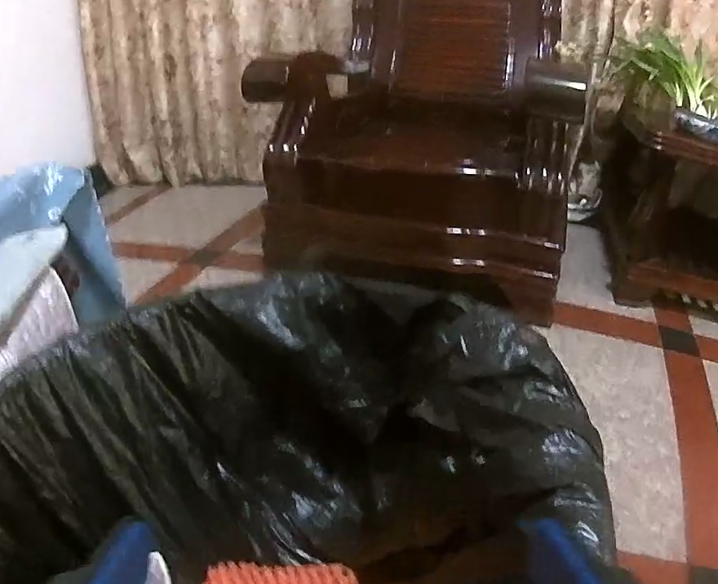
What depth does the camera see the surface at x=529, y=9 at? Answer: Looks like 1.38m.
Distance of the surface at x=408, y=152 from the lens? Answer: I'd estimate 1.26m.
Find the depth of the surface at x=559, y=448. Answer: 0.17m from the camera.
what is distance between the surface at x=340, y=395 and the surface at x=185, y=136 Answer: roughly 2.27m
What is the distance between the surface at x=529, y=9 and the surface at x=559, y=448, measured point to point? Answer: Roughly 1.63m.
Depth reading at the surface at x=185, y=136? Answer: I'd say 2.24m.
